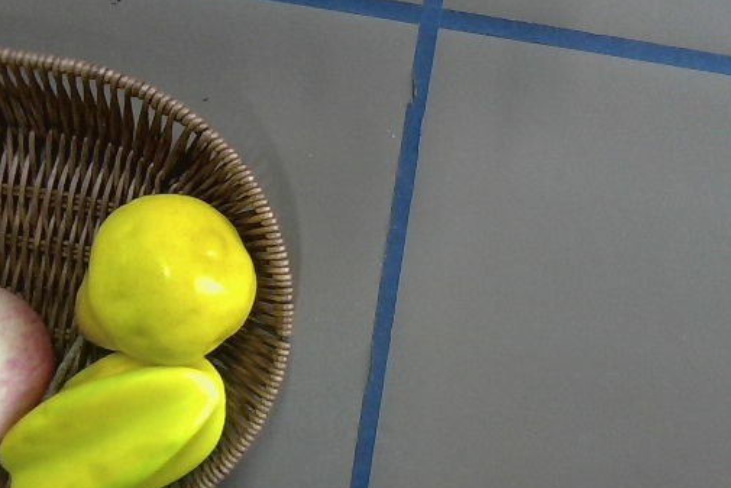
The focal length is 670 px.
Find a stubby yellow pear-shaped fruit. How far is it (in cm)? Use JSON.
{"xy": [170, 284], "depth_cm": 27.7}
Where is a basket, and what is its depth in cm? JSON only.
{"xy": [41, 142], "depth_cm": 33.2}
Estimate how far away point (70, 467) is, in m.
0.287
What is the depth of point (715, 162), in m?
0.366
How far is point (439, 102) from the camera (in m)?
0.353
